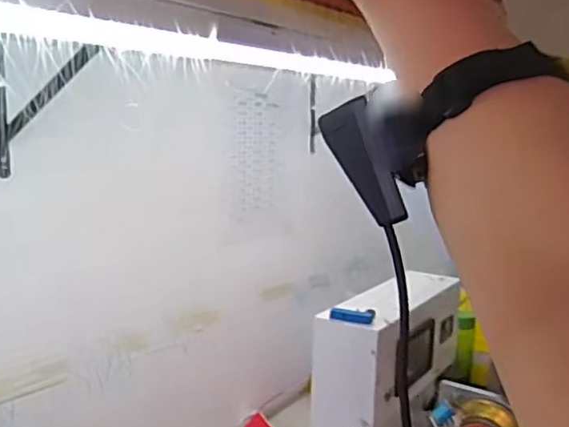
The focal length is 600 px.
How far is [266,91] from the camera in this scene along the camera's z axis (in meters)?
1.082

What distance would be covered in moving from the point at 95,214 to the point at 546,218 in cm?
86.6

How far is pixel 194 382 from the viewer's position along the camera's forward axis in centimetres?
109.5

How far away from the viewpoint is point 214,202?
3.617 ft

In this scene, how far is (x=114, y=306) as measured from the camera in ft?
3.402

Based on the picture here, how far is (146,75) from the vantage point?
0.965m

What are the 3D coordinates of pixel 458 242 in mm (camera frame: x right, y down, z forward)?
(84, 14, 300)

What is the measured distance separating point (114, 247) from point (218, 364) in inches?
11.59

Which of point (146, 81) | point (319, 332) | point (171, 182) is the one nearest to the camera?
point (319, 332)

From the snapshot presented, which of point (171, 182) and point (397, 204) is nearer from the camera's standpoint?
point (397, 204)

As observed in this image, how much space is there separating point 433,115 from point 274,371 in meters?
0.929

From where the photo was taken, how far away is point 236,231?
1.127m

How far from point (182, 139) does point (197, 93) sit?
8.5 centimetres

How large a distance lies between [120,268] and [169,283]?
9.8cm

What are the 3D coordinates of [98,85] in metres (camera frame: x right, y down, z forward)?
(-0.289, -0.198, 0.925)

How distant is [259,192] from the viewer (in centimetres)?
111.6

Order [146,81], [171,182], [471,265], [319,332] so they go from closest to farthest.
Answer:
[471,265], [319,332], [146,81], [171,182]

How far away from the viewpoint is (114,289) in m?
1.042

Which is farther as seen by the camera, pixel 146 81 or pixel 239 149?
pixel 239 149

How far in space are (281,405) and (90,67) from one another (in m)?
0.691

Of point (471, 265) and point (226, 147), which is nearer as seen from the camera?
point (471, 265)

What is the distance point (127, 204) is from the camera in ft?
3.424

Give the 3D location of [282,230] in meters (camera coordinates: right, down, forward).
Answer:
(-0.006, 0.032, 1.144)
